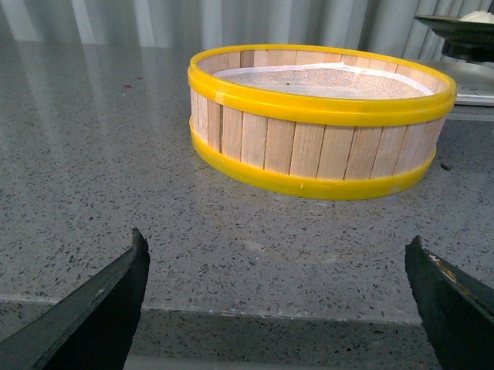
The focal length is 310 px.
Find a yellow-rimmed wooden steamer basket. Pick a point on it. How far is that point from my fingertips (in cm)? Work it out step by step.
Where the fingertips would meet: pixel (273, 254), depth: about 10.2 cm
Yellow-rimmed wooden steamer basket: pixel (294, 144), depth: about 19.5 cm
Ahead = object depth - fingertip depth = 19.5 - 10.2 = 9.3 cm
Right of the fingertips: about 2.1 cm
Down from the fingertips: about -5.0 cm
Distance = sqrt(ahead^2 + right^2 + down^2) = sqrt(9.3^2 + 2.1^2 + (-5.0)^2) = 10.8 cm
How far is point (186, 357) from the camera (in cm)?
14.8
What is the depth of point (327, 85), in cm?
35.6
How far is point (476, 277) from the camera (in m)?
0.16
